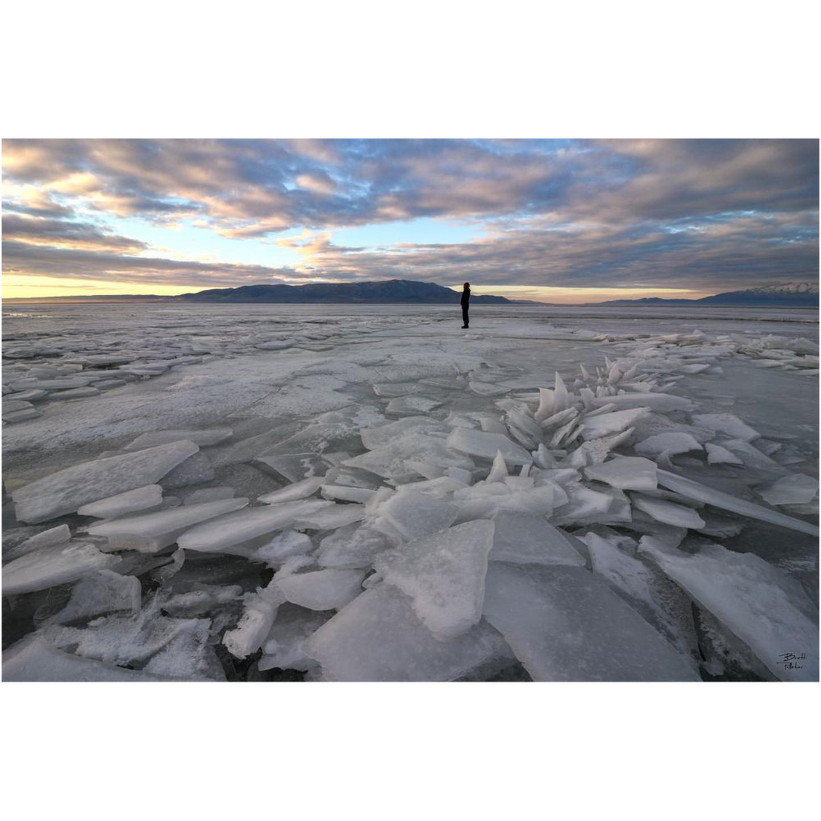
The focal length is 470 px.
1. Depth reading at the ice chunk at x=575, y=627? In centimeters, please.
120 centimeters.
